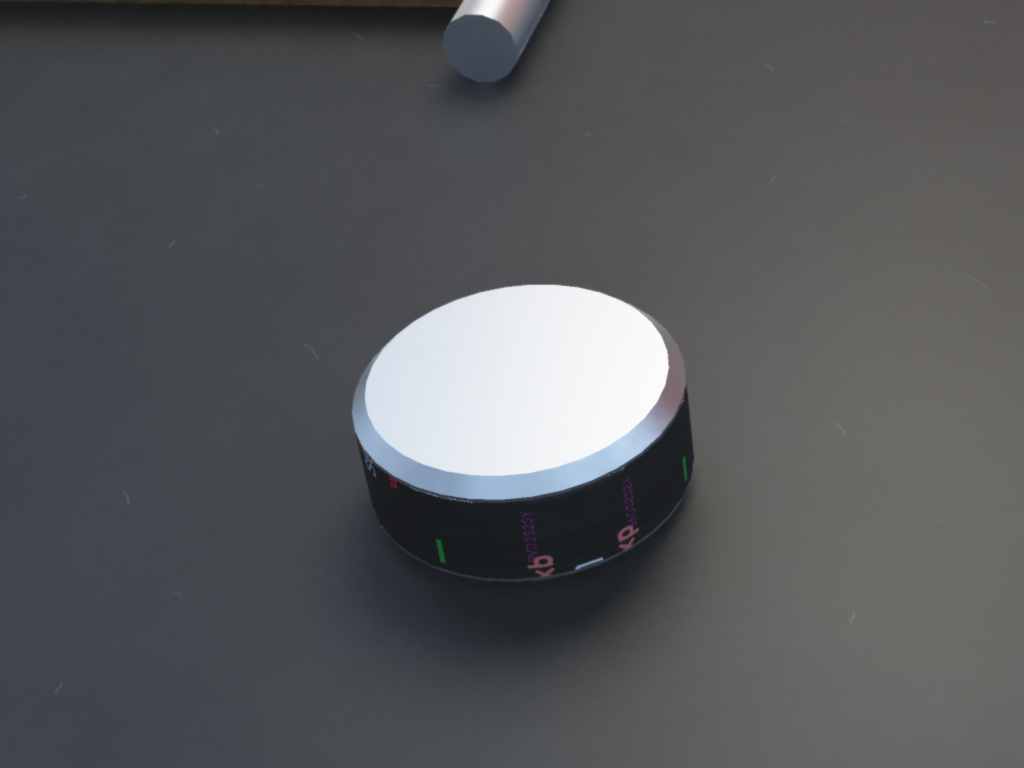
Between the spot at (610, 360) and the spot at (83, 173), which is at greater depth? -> The spot at (83, 173).
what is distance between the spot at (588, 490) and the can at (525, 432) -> ~0.022 meters.
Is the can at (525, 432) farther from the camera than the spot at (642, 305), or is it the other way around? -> The spot at (642, 305).
